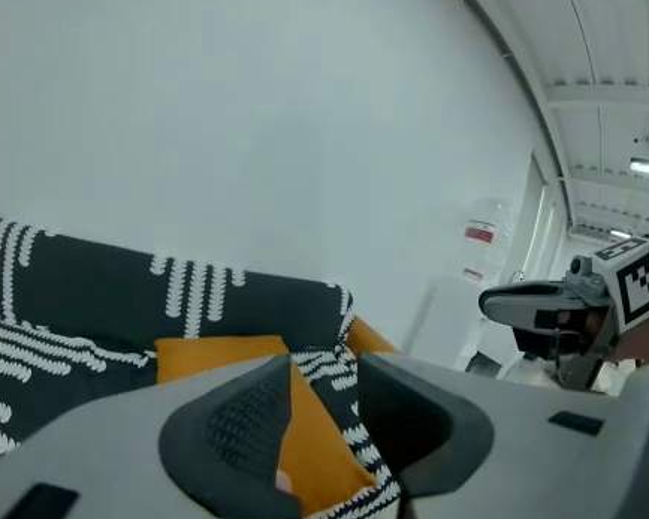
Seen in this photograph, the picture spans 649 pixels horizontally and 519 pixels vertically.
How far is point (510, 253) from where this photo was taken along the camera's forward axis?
2188 millimetres

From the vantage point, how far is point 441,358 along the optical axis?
4.136 ft

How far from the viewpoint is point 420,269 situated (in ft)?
4.26

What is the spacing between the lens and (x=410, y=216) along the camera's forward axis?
3.699ft

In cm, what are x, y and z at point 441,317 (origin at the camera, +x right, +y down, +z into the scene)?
(71.8, 36.5, 129.2)

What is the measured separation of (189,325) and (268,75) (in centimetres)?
88.2

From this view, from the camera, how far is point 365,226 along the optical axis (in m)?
1.00

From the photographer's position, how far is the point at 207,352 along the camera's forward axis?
55.2cm

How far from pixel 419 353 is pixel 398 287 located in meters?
0.55

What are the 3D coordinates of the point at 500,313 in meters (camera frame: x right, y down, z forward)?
(0.178, 0.057, 0.196)

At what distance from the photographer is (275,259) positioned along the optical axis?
2.784 feet

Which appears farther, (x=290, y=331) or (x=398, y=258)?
(x=398, y=258)

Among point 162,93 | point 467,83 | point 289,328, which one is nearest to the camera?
point 162,93

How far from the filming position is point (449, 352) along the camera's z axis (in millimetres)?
1225

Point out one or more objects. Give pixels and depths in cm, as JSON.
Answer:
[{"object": "cushion", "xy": [216, 356], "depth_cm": 55.0}]

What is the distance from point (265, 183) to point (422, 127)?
864 millimetres

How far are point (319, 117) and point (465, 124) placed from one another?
1.07m

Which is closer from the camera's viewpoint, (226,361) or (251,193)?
(226,361)
